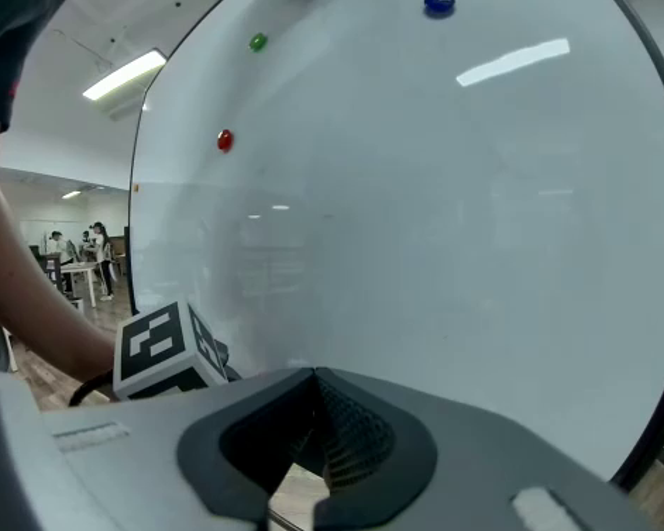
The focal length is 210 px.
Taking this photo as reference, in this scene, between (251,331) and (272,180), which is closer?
(272,180)

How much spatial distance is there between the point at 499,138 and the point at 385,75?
0.114 metres

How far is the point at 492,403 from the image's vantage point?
0.140 m

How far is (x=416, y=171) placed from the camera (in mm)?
156

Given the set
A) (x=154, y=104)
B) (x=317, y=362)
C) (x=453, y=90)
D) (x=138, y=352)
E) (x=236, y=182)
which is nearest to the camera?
(x=138, y=352)

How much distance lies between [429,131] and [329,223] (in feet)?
0.382

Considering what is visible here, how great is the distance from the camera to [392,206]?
0.168m

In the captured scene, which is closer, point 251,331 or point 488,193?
point 488,193

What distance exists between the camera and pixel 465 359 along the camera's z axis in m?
0.150

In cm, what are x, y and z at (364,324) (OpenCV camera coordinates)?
(3.0, 5.4, 19.0)

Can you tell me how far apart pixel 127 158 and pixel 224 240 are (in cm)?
485.8

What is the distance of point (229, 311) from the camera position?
0.950 feet

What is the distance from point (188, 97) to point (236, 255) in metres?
0.396

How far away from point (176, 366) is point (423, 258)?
0.624ft

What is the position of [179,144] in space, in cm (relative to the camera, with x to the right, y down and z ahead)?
(-31.3, -25.3, 34.2)

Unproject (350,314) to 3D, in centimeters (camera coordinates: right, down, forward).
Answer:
(1.7, 4.6, 19.6)

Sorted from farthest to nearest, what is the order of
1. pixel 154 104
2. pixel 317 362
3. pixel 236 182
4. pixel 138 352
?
pixel 154 104 > pixel 236 182 > pixel 317 362 > pixel 138 352

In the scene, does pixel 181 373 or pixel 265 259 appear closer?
pixel 181 373

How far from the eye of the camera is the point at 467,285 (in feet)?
0.482

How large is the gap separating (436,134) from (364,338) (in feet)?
0.603

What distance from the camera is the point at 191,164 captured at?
1.041ft

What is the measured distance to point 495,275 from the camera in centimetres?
13.6

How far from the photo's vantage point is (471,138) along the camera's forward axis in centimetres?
13.2
